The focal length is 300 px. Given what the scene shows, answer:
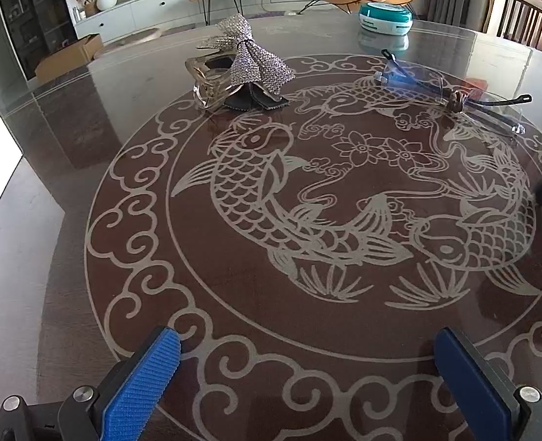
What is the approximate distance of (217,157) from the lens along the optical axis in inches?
7.55

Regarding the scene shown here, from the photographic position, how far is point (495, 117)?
208 millimetres

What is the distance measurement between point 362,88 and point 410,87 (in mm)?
48

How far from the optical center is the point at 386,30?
1.081 feet

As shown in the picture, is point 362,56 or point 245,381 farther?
point 362,56

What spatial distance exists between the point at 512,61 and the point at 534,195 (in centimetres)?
34.8

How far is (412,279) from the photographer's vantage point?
0.127 metres

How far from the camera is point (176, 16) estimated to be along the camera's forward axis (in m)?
2.138

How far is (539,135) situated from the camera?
0.195 m

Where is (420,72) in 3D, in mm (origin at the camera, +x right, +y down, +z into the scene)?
(149, -157, 259)

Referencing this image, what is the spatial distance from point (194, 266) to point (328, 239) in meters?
0.066

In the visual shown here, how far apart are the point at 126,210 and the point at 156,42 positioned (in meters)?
0.370

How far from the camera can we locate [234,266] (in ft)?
0.464

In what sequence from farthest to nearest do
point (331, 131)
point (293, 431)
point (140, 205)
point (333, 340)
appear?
1. point (331, 131)
2. point (140, 205)
3. point (333, 340)
4. point (293, 431)

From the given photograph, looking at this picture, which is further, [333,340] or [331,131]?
[331,131]

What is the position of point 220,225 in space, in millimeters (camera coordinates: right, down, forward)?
(-26, 2, 157)

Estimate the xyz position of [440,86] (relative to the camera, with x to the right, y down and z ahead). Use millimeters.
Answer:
(158, -133, 239)

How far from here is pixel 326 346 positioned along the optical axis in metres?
0.114

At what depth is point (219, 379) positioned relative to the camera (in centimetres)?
11.0

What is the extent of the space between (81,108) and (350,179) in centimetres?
31.3

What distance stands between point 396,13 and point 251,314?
410 mm

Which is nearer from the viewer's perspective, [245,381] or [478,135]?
[245,381]

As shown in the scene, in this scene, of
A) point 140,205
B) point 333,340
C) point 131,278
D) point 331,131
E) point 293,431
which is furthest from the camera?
point 331,131
